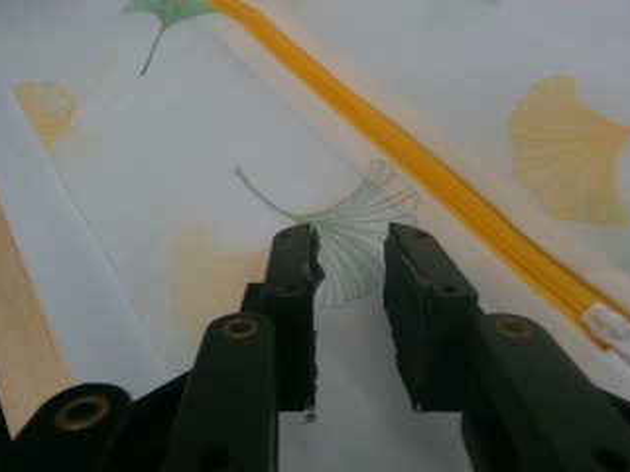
(1) What's the camera's distance to the surface at (254, 77) in m? Leave out the unit.
Solution: 0.158
(2) Distance of the surface at (34, 406) from the lens in m? Leave out the unit.
Solution: 0.139
(3) What's the z-distance of the surface at (436, 176) from the camera in m? Leave out the unit.
Solution: 0.127
(4) Report the depth value at the surface at (292, 341). Give it in m. Leave out the unit.
Solution: 0.074
